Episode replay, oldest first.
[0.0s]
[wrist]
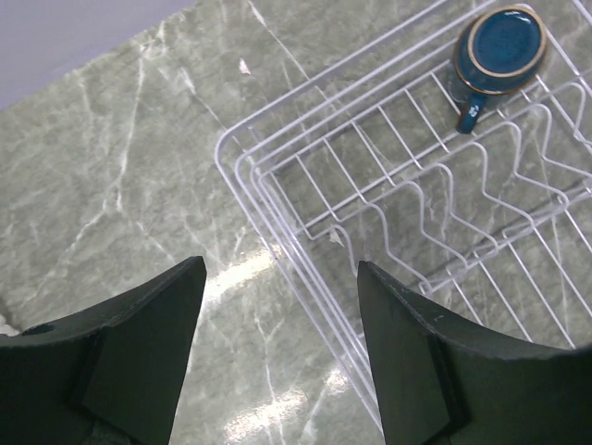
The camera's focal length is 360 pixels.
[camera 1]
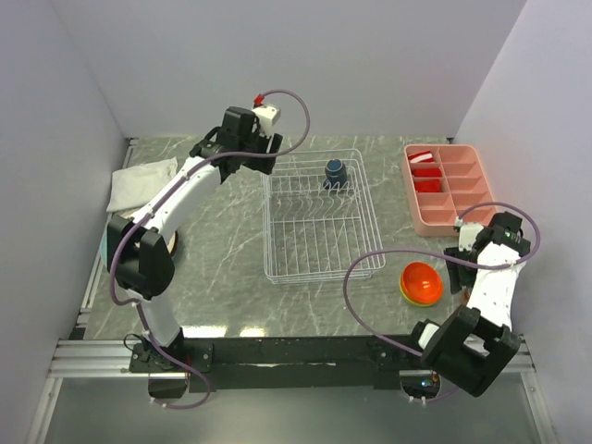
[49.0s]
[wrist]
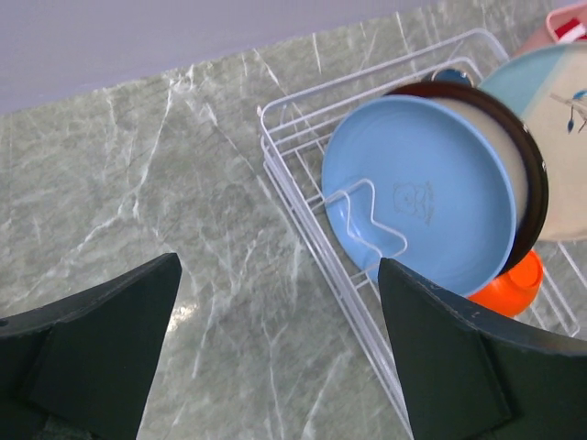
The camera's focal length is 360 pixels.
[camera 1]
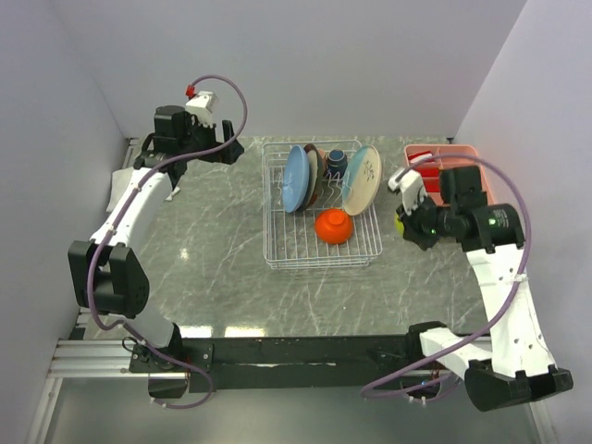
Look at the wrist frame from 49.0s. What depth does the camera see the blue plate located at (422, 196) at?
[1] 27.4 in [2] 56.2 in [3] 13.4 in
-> 3
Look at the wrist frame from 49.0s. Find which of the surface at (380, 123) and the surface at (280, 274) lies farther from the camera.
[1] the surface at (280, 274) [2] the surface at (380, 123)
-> 1
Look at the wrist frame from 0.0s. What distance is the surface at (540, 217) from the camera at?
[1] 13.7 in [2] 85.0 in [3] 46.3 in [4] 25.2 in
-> 1
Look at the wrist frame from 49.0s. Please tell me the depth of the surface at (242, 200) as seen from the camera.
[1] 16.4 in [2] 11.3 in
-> 1
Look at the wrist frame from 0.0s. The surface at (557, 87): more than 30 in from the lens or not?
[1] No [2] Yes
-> 1
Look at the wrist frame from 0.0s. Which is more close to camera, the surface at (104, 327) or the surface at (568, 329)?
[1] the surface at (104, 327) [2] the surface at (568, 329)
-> 1
